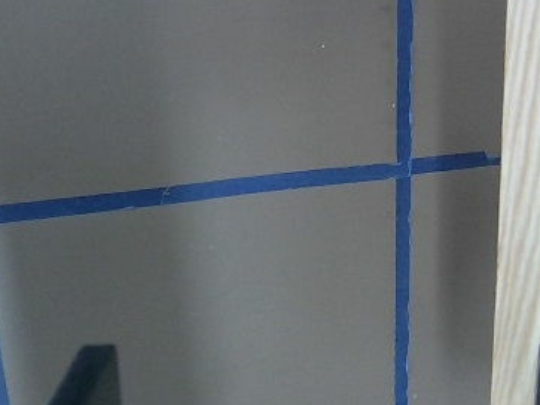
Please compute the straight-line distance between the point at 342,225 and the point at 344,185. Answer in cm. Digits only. 2.4
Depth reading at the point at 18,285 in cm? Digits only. 36.9
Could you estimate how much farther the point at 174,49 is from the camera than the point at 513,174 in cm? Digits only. 12.3
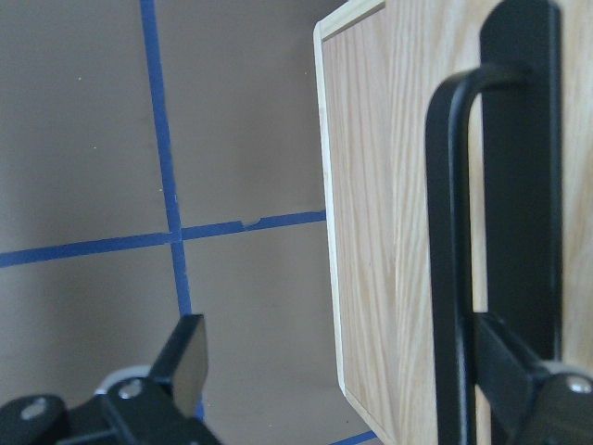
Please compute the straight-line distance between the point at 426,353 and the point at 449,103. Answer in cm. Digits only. 17.5
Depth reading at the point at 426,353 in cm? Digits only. 26.3
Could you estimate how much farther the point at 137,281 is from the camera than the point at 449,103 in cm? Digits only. 20.5
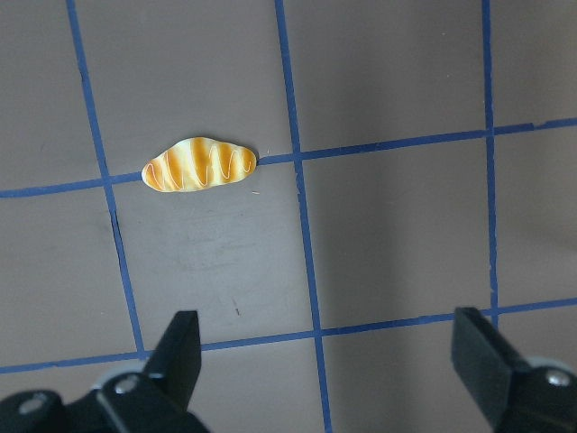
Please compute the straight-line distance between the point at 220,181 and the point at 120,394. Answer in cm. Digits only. 42.1
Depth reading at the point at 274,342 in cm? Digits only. 57.0
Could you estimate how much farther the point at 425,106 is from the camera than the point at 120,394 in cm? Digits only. 41.7
